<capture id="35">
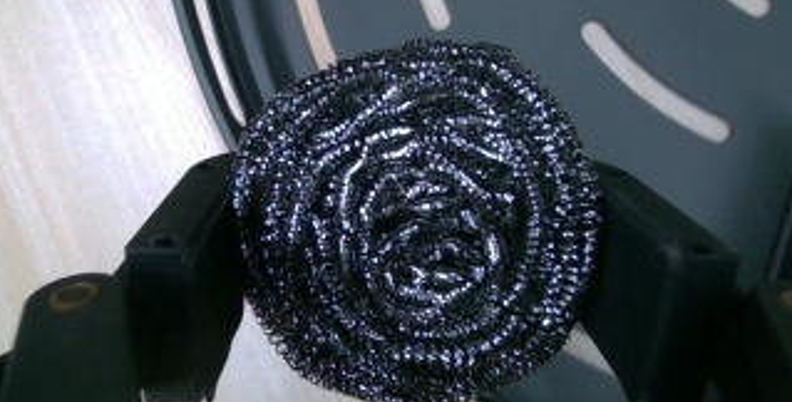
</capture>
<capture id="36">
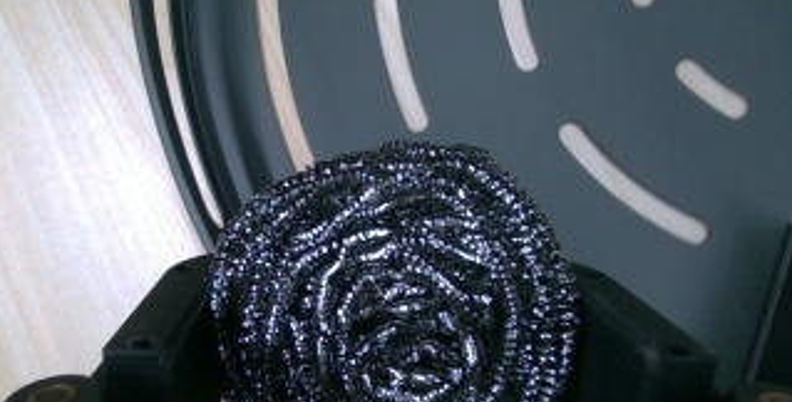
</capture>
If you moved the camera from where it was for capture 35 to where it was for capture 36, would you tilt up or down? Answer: up
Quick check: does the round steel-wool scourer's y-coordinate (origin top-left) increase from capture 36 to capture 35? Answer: no
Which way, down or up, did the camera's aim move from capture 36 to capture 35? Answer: down
